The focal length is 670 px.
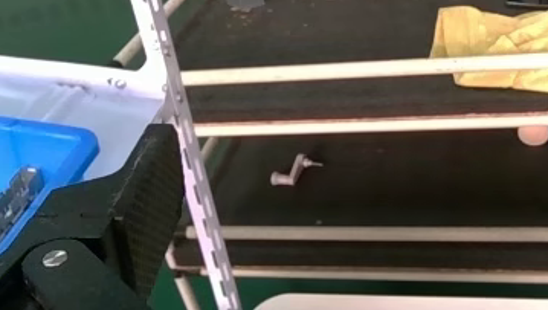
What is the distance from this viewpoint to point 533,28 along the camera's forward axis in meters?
1.13

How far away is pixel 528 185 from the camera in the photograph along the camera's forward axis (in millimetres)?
1501

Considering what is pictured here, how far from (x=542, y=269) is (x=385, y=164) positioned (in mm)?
474

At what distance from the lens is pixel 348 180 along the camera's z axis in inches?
62.83

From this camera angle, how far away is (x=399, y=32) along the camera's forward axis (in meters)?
1.37

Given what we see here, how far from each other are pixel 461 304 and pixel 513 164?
88.3 centimetres

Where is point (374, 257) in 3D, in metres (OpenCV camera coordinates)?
(0.211, 0.209, 1.370)

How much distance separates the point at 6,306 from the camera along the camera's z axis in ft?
0.36

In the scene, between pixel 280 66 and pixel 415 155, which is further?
pixel 415 155

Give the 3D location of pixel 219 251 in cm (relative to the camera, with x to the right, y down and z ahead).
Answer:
(-6.2, 11.3, 81.5)

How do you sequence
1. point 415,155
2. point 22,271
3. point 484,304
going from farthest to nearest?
point 415,155 → point 484,304 → point 22,271

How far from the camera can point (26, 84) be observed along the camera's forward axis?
710mm

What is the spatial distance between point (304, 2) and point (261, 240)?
0.57 metres

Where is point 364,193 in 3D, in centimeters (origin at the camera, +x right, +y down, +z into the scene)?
(21.5, 8.8, 155.4)

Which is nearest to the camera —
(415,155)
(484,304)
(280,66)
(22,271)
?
(22,271)

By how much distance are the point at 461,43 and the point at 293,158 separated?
60.6cm

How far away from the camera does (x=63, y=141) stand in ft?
1.70

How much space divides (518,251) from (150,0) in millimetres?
999

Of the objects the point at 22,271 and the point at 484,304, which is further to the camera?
the point at 484,304

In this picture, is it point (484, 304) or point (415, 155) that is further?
point (415, 155)

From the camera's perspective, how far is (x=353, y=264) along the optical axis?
4.482 feet

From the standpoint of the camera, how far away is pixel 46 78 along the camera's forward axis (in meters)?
0.71

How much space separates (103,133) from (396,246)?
2.885 feet
